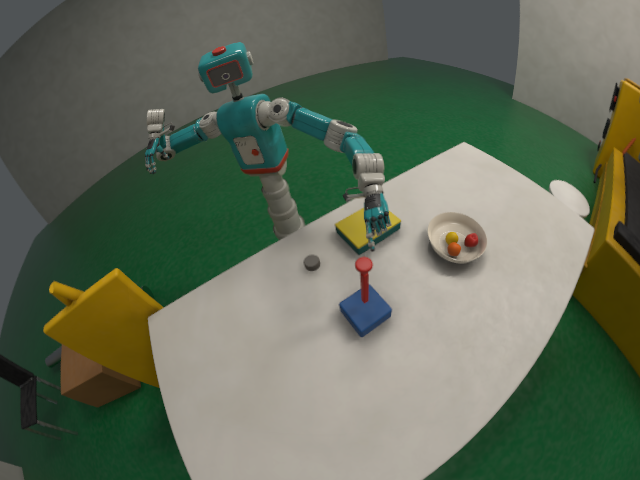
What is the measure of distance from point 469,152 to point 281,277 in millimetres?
1083

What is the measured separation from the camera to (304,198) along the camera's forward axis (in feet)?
7.232

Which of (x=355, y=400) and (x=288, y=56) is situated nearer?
(x=355, y=400)

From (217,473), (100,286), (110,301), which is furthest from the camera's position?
(110,301)

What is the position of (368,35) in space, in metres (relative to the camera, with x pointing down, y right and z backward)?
(-6.507, 1.543, -5.869)

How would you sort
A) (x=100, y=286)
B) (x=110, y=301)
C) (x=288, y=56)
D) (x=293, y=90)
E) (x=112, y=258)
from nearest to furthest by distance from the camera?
(x=100, y=286)
(x=110, y=301)
(x=112, y=258)
(x=293, y=90)
(x=288, y=56)

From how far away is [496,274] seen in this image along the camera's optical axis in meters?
0.615

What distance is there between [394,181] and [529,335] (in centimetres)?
75.7

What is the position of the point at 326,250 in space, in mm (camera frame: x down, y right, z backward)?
(34, 21, -793)

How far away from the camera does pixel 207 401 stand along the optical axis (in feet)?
1.696

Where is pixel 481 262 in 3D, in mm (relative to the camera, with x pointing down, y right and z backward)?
(70, 502, -654)

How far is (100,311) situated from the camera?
60.1cm

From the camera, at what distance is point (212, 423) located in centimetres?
47.5

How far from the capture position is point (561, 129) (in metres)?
2.617

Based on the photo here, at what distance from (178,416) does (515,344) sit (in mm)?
940

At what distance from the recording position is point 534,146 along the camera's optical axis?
90.79 inches

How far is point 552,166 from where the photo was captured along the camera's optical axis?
1997 mm

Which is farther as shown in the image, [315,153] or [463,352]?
[315,153]

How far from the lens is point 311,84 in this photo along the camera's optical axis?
516.2 centimetres

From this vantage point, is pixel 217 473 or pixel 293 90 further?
pixel 293 90

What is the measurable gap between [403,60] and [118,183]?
8.950m

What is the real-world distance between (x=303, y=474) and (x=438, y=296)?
573 millimetres

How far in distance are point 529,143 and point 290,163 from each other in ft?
10.753
